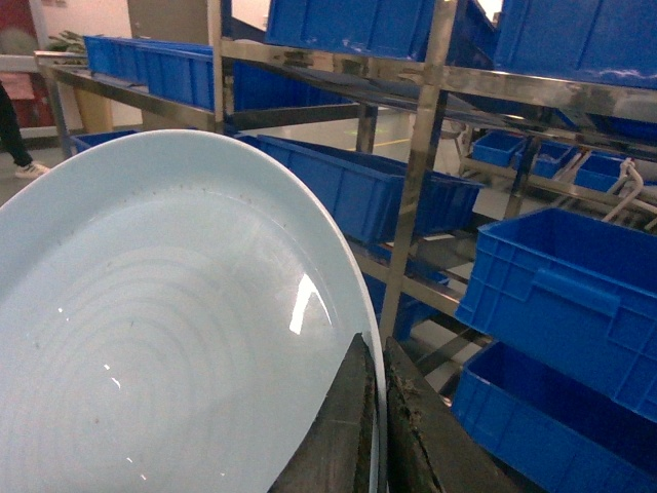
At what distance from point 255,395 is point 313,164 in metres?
0.99

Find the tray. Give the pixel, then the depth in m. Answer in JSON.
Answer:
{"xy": [155, 340], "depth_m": 0.131}

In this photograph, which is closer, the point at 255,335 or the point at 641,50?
the point at 255,335

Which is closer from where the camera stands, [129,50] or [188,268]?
[188,268]

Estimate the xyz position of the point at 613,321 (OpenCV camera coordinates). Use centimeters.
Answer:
(37.3, 8.9, 54.5)

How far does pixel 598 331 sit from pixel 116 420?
0.61 m

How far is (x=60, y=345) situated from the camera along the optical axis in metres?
0.14

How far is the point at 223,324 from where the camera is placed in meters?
0.12

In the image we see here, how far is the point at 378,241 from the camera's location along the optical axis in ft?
3.35

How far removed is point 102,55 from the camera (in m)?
2.02

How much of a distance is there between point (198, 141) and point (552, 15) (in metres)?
0.74

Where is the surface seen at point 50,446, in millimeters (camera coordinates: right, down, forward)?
(-86, 58, 125)

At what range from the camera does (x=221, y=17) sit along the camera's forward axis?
1045 millimetres

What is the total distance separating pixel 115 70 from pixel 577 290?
2178 mm

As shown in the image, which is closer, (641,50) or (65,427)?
(65,427)

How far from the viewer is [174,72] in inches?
54.08

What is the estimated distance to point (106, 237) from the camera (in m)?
0.15

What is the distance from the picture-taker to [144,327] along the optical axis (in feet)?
0.44
